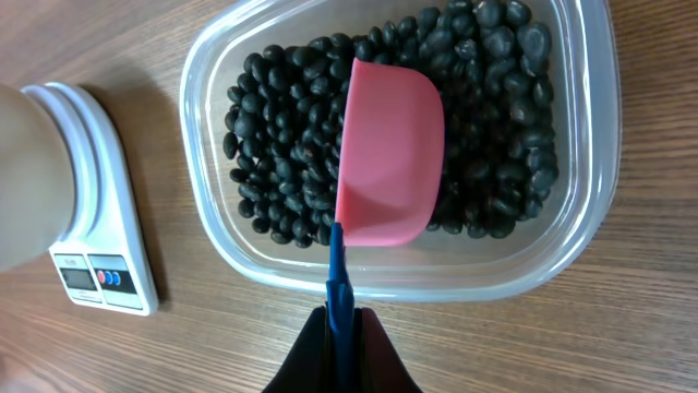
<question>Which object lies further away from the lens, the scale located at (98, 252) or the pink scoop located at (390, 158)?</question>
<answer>The scale.</answer>
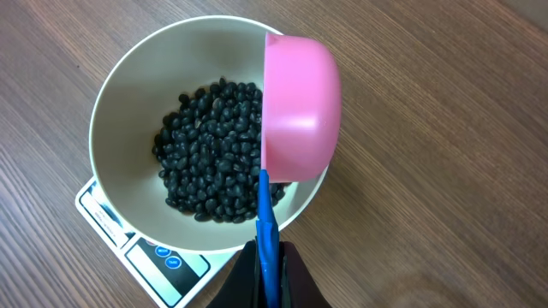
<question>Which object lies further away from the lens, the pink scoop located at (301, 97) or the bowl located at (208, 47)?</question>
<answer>The bowl.</answer>
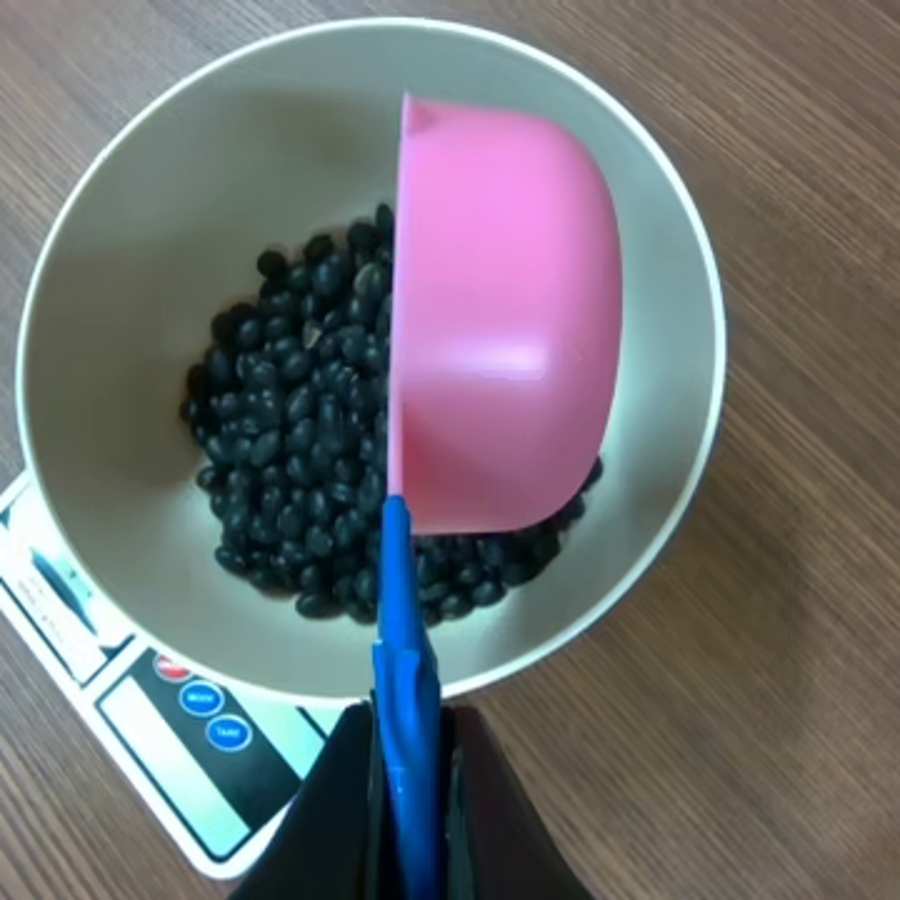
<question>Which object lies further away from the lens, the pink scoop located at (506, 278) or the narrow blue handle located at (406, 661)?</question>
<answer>The pink scoop.</answer>
